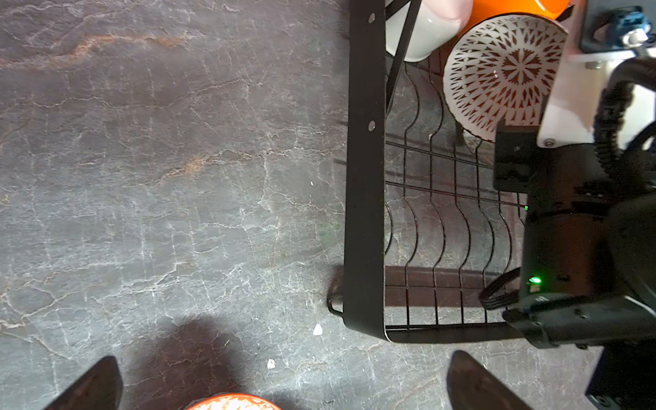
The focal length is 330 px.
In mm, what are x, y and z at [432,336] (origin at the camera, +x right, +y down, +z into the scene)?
(80, 97, 285)

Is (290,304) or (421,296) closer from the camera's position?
(290,304)

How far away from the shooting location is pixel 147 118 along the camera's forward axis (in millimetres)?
236

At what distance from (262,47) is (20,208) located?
0.224 m

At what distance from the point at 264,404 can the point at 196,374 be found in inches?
2.50

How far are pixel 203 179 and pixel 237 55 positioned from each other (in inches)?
4.40

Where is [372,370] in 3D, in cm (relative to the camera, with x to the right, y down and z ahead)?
(3.8, 14.2, 32.2)

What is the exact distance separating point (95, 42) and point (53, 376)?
0.218 meters

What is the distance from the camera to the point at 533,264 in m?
0.214

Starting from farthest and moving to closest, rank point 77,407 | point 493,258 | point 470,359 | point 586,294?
1. point 493,258
2. point 586,294
3. point 470,359
4. point 77,407

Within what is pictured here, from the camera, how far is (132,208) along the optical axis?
0.740ft

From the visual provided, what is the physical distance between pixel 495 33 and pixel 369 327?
0.941 ft

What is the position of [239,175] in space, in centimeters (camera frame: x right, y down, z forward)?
(-7.7, -2.3, 27.2)

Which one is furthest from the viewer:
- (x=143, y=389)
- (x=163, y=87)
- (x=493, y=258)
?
(x=493, y=258)

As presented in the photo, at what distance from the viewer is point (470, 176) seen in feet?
1.402

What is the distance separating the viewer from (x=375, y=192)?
262 millimetres

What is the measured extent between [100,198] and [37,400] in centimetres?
12.2

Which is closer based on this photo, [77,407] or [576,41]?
[77,407]

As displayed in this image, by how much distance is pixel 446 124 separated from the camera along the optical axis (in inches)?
16.39

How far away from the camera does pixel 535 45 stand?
1.085 ft

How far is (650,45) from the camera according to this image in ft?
0.603

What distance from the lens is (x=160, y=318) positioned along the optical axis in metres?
0.230

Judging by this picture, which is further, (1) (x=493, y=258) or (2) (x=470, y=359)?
(1) (x=493, y=258)
